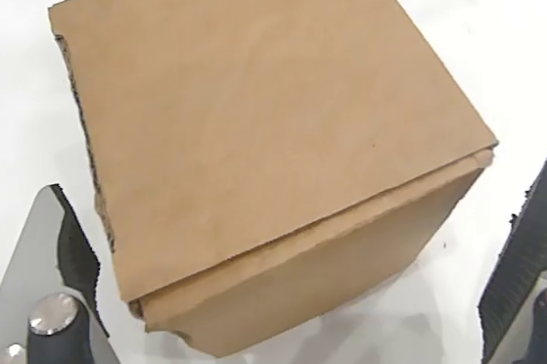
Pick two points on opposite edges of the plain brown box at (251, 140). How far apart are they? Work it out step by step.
Real span ≈ 8.0 cm
Edge pixels: (95, 195), (449, 73)
Apparent span = √((449 - 95)² + (195 - 73)²) = 374 px
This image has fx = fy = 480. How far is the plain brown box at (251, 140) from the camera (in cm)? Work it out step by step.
Distance = focal length × real span / apparent span = 480 × 8.0 / 374 = 10.3 cm
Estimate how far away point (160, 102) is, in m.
0.107
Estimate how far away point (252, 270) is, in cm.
9.1
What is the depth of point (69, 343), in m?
0.078
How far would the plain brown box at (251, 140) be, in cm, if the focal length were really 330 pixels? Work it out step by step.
Distance = focal length × real span / apparent span = 330 × 8.0 / 374 = 7.1 cm
